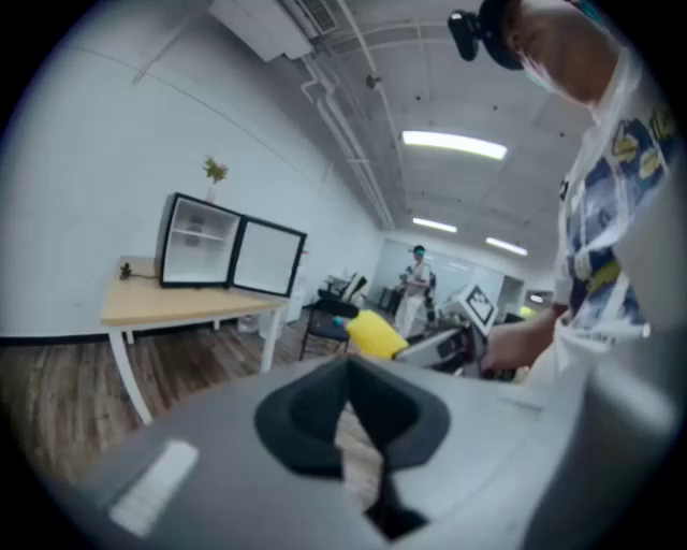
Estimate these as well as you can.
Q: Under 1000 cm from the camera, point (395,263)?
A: yes
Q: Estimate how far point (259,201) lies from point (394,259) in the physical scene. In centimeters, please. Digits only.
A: 514
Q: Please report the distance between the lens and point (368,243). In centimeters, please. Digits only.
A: 517
